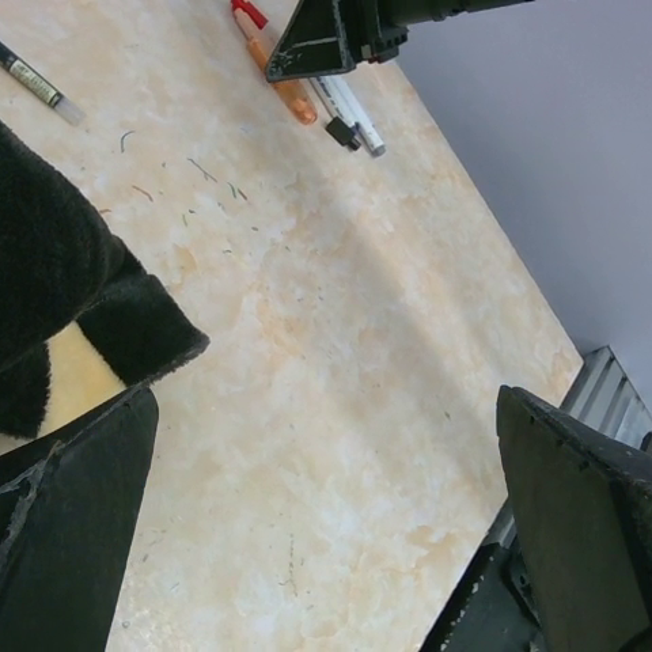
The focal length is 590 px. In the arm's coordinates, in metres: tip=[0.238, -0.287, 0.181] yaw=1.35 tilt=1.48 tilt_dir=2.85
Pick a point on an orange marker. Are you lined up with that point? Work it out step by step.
Orange marker: pixel (300, 114)
Spot straight below the gripper: (92, 535)
Gap right in the image ≈ 0.092 m
Gap up in the image ≈ 0.358 m
Image right, in the arm's axes = (cos(yaw), sin(yaw)) = (cos(1.35), sin(1.35)) = (0.219, 0.976)
Image up, in the arm's axes = (-sin(yaw), cos(yaw)) = (-0.976, 0.219)
Move = gap right * image right + gap up * image up = 0.092 * (0.219, 0.976) + 0.358 * (-0.976, 0.219) = (-0.329, 0.168) m
Goal = tip + move = (0.238, -0.287) + (-0.329, 0.168) = (-0.091, -0.119) m
Distance to move = sqrt((-0.329)^2 + 0.168^2) = 0.369 m
Lined up (within 0.02 m)? 0.369 >= 0.02, so no
